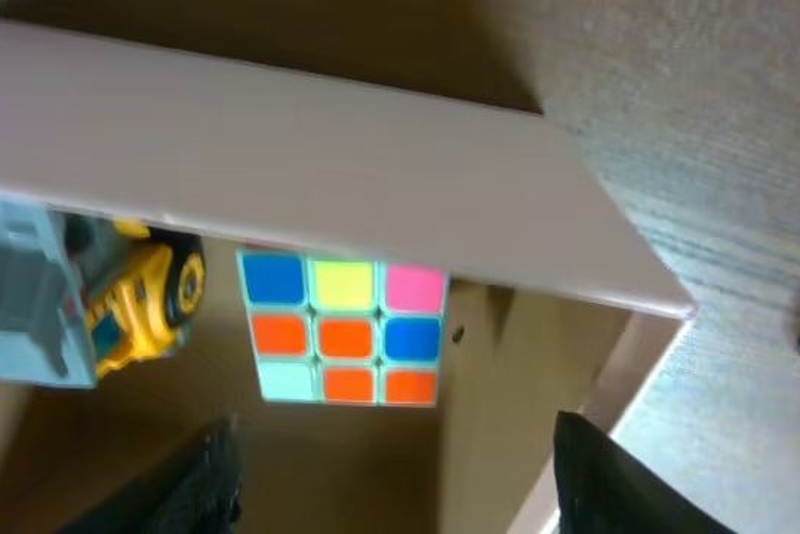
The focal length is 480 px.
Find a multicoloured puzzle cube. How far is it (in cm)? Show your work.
Location: (347, 316)
Edges: (248, 324), (441, 338)
Span in the image = sqrt((441 - 248)^2 + (338 - 324)^2) = 194 px
Real span: about 5.5 cm
Depth = focal length * real span / span in the image = 480 * 5.5 / 194 = 13.6 cm
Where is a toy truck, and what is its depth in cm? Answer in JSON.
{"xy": [57, 294], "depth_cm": 11.9}
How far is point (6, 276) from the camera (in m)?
0.12
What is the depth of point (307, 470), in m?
0.25
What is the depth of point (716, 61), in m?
0.15
